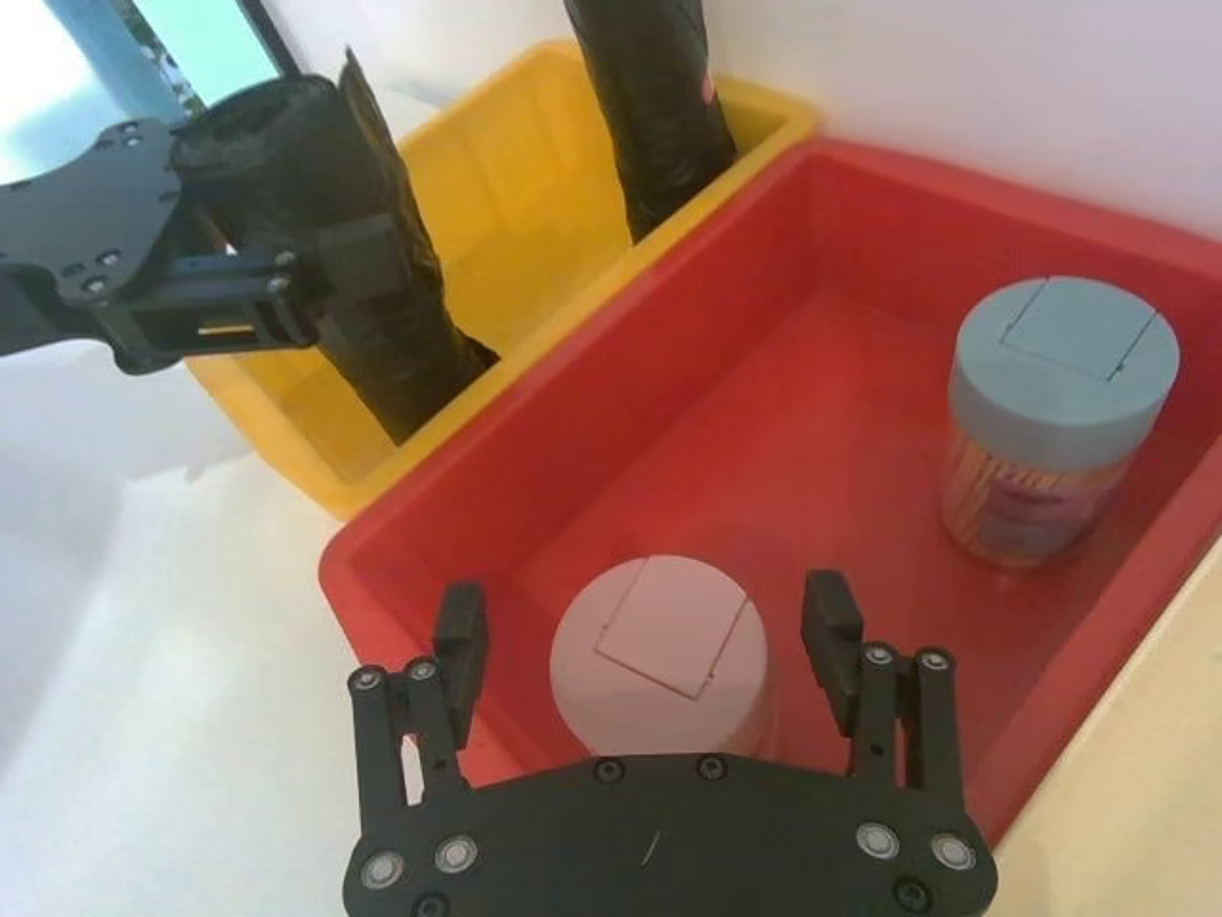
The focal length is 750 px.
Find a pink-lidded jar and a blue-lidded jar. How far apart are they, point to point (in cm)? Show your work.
Pink-lidded jar: pixel (659, 688), depth ≈ 16.8 cm
Blue-lidded jar: pixel (1056, 411), depth ≈ 17.5 cm
Gap across the image ≈ 11.3 cm
Depth gap = 17.5 - 16.8 = 0.7 cm
Total distance = √(gap across the image² + depth gap²) = √(11.3² + 0.7²) = 11.3 cm
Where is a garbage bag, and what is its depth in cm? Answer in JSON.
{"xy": [390, 318], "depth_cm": 23.2}
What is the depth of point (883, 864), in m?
0.094
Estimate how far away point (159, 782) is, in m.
0.281
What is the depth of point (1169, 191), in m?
0.232
